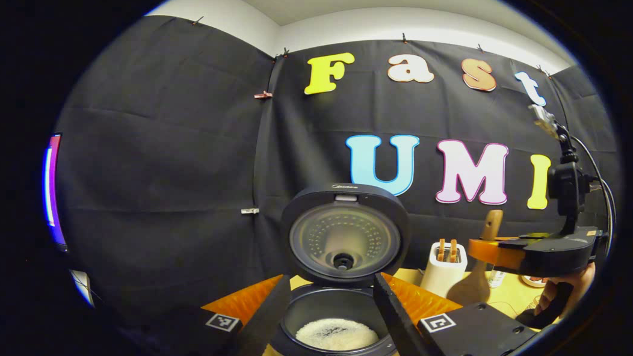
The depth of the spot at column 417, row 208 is 0.73 m.
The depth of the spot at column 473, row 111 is 0.62 m.
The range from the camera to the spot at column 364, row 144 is 0.84 m.
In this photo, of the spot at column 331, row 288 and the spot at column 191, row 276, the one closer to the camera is the spot at column 331, row 288.
